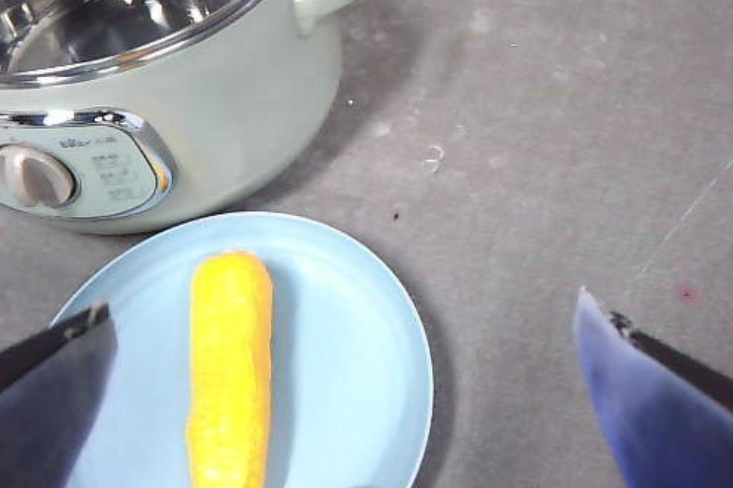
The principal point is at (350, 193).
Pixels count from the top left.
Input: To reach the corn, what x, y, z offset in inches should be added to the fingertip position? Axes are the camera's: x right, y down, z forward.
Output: (-2.3, 0.8, 7.8)
